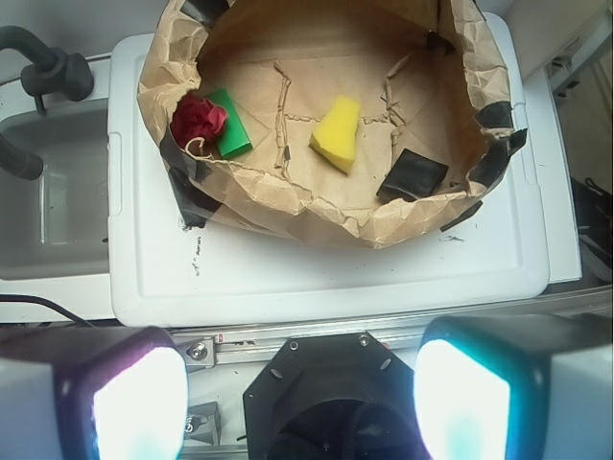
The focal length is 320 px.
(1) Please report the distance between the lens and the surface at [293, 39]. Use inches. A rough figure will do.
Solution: Approx. 11in
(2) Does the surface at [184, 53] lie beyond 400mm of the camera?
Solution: No
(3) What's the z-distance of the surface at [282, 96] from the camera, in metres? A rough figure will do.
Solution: Approx. 0.29m
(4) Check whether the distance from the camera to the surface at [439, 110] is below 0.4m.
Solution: Yes
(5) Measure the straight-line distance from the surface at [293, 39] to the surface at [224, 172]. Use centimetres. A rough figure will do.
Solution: Approx. 19cm
